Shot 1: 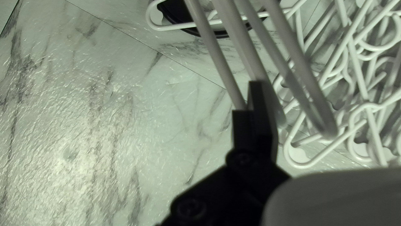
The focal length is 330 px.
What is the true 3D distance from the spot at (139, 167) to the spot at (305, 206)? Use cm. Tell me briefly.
Straight line: 33.0 centimeters.
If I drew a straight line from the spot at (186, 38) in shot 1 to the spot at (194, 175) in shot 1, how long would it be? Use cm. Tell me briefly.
Around 15.4 centimeters.
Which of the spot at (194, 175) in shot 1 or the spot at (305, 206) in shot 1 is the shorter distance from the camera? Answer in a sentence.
The spot at (305, 206) in shot 1 sits closer.
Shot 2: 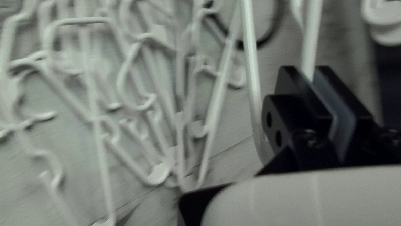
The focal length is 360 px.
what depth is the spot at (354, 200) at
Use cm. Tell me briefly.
7.6 centimeters or so.
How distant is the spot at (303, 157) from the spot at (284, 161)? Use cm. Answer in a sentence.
I'd say 0.6 centimeters.
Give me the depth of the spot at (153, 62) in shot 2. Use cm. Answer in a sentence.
The camera is 37.4 centimeters from the spot at (153, 62) in shot 2.
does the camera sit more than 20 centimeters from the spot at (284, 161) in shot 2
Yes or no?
No.
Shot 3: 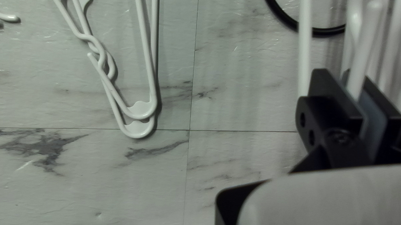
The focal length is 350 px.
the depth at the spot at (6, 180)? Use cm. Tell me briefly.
Around 35.8 centimeters.
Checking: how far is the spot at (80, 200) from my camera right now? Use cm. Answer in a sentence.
It's 38.0 centimeters away.
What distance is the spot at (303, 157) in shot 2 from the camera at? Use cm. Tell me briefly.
Close to 10.8 centimeters.
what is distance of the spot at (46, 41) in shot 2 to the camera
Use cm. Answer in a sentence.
I'd estimate 31.2 centimeters.
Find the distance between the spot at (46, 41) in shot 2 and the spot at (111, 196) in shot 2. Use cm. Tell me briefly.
Estimated: 16.0 centimeters.
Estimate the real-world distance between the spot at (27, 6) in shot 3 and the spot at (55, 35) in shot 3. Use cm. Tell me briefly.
roughly 3.5 centimeters
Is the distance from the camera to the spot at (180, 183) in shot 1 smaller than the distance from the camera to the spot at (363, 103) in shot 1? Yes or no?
No.
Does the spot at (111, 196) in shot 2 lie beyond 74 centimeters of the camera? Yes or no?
No.
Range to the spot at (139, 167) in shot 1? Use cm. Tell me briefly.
Approximately 39.0 centimeters.
